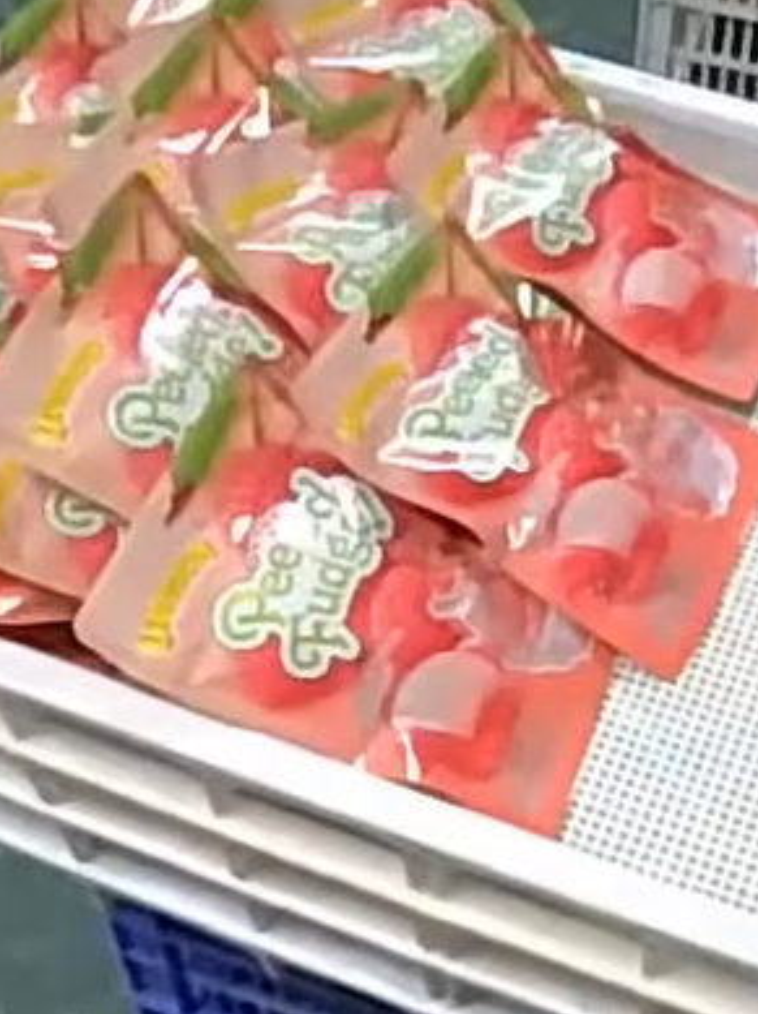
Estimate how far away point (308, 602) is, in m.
0.72
